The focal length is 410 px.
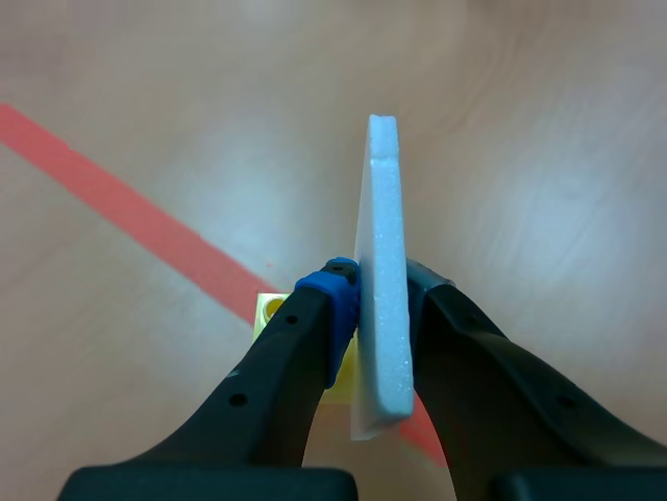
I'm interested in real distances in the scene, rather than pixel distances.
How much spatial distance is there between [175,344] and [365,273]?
110 mm

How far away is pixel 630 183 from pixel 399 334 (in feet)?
0.73

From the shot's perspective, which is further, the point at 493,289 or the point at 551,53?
the point at 551,53

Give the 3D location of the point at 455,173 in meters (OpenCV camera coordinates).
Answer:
(0.067, -0.047, 0.230)

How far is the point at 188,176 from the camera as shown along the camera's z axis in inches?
8.74

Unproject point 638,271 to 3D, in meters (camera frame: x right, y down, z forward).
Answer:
(0.150, 0.007, 0.202)

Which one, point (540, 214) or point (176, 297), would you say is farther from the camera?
point (540, 214)

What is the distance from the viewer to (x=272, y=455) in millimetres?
66

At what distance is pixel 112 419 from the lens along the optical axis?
16.0 centimetres

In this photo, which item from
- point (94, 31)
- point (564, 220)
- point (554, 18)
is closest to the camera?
point (564, 220)

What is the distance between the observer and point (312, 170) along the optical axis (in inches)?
8.93

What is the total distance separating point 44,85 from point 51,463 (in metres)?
0.23

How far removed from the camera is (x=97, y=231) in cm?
20.3

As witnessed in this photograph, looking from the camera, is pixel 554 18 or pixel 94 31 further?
pixel 554 18

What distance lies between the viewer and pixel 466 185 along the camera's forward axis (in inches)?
8.90

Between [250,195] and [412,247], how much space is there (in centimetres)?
8.8

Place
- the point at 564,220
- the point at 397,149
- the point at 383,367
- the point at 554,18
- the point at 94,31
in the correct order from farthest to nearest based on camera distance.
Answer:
1. the point at 554,18
2. the point at 94,31
3. the point at 564,220
4. the point at 397,149
5. the point at 383,367

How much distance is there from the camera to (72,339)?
6.89 inches

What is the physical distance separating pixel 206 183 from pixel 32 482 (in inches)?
5.81

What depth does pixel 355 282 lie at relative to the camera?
0.374 feet

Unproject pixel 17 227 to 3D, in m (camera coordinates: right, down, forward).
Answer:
(-0.160, -0.016, 0.202)

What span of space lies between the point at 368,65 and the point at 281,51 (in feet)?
0.20

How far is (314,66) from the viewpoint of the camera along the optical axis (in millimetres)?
273
